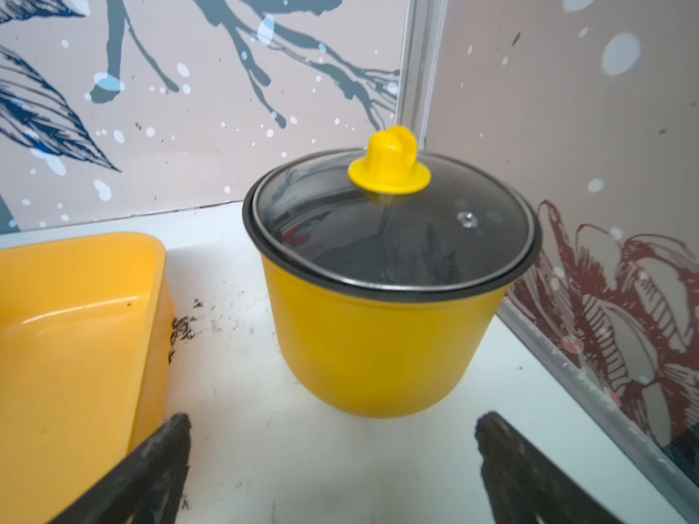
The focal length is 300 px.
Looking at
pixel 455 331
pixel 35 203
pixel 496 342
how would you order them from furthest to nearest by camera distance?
pixel 35 203 > pixel 496 342 > pixel 455 331

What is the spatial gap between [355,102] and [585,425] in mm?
443

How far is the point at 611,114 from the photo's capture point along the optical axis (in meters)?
0.224

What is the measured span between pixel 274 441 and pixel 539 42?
1.203 feet

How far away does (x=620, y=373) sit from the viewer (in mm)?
265

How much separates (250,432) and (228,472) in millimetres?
23

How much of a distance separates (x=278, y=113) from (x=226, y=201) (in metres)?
0.151

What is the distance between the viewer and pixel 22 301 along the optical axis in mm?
232

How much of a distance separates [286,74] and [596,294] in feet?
1.411

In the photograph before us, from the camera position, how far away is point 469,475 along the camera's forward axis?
0.186 metres

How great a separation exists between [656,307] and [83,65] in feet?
1.973

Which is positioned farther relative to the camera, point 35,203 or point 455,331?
point 35,203

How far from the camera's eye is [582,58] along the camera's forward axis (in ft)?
0.774

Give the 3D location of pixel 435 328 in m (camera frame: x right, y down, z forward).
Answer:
(0.039, 0.029, 0.140)

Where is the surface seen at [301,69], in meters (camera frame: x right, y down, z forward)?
(-0.068, -0.252, 0.412)

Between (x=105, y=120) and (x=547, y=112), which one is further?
(x=105, y=120)

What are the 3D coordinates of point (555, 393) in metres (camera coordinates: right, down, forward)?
(0.154, 0.092, 0.230)

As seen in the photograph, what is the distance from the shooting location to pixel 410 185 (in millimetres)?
167

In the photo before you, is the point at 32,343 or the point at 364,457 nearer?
the point at 364,457

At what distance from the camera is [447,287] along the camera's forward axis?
0.418 ft

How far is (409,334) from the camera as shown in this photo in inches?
5.51

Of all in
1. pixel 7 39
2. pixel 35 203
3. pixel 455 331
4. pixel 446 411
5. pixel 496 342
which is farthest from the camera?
pixel 35 203

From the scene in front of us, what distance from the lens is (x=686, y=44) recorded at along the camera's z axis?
0.599 feet
